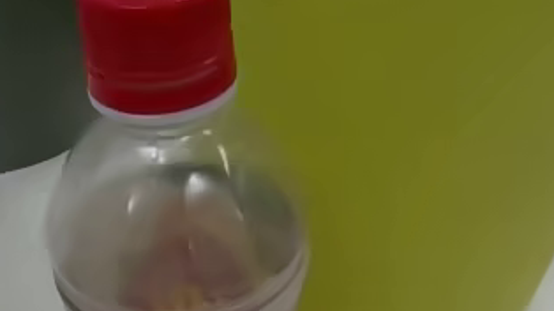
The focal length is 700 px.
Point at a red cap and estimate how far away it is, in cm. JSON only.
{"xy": [142, 30], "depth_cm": 13.0}
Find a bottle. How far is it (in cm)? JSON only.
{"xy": [177, 262], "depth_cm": 15.4}
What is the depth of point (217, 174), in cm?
15.2
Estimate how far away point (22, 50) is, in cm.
40.2
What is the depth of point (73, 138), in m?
0.469
